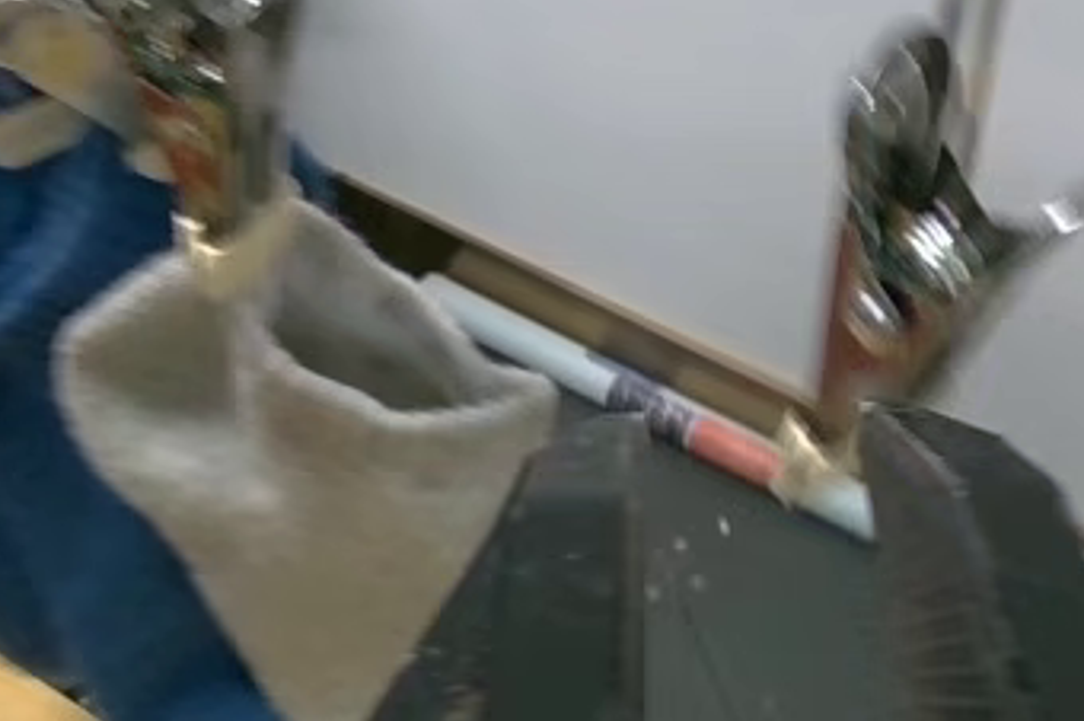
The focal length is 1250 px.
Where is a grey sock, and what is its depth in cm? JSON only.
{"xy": [320, 445], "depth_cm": 22.8}
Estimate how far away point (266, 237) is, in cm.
21.1
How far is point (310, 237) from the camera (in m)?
0.23
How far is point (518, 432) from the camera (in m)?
0.25
